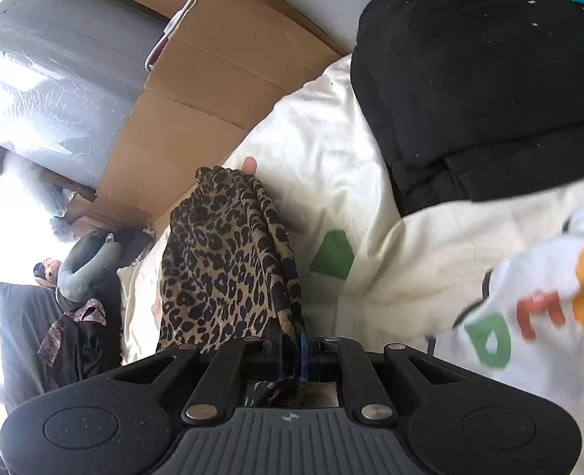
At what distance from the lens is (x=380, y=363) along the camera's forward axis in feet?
0.269

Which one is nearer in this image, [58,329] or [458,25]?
[458,25]

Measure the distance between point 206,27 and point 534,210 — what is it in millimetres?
405

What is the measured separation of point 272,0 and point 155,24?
0.519 m

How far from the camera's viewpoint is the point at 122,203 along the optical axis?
0.815m

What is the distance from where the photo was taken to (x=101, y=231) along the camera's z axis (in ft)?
2.983

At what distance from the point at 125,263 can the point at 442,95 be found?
0.890 meters

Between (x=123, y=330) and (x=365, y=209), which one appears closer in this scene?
(x=365, y=209)

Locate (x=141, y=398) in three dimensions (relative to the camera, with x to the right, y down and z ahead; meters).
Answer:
(-0.035, 0.036, 0.054)

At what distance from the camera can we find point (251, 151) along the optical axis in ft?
1.468

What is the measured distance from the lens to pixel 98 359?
58.6 centimetres

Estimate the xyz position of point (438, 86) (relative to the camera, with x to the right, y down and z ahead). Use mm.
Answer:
(103, -108, 172)

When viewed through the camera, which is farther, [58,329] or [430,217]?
[58,329]

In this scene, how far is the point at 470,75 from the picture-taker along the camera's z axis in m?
0.153

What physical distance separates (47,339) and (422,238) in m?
1.086

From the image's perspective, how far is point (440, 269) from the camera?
0.174m

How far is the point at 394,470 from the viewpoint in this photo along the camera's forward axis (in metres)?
0.036

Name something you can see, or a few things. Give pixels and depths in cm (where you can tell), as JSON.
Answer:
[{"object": "bedsheet", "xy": [335, 152], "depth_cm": 29.1}, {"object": "black garment", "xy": [487, 84], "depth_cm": 14.4}, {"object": "plastic-wrapped grey bulk", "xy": [55, 88]}]
